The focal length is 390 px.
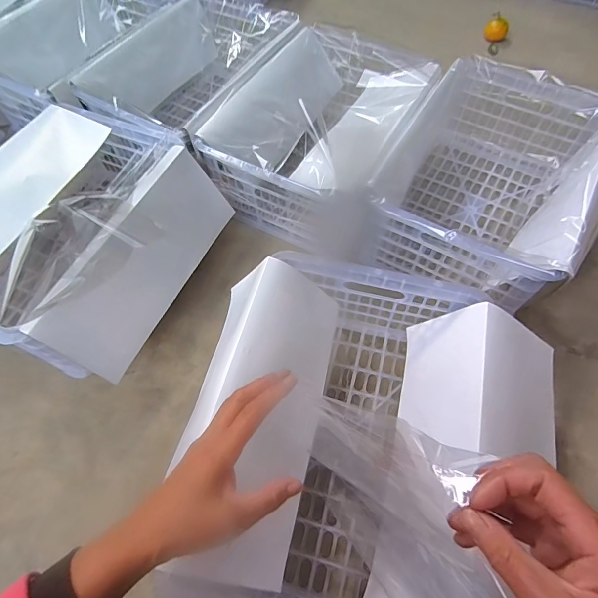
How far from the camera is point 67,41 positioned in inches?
39.00

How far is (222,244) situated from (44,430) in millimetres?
436

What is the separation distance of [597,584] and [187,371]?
581mm

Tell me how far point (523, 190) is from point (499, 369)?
0.503m

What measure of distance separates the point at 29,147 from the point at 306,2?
1.020m

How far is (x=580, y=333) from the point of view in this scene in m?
0.674

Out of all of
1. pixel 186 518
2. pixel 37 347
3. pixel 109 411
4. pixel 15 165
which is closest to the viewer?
pixel 186 518

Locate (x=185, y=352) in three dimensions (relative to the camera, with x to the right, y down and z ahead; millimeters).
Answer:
(-199, 93, 685)

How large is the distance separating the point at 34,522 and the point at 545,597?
651 millimetres

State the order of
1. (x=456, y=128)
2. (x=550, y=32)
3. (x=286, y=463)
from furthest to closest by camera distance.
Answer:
(x=550, y=32) → (x=456, y=128) → (x=286, y=463)

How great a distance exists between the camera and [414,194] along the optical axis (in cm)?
79.6

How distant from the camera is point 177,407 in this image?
63.8 cm

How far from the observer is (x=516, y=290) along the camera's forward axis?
59.5cm

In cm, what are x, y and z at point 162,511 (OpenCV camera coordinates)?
(-10.1, 15.8, 29.1)

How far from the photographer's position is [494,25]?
3.639 feet

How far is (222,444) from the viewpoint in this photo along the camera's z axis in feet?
1.016

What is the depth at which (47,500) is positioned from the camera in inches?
22.98

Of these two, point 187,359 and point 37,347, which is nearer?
point 37,347

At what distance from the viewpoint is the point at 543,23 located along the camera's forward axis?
3.677 ft

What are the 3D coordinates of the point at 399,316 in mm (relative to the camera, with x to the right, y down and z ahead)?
(157, 28, 617)

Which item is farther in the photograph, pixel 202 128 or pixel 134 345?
pixel 202 128

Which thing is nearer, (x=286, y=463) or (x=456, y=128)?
(x=286, y=463)

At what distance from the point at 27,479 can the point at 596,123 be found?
1.126 metres
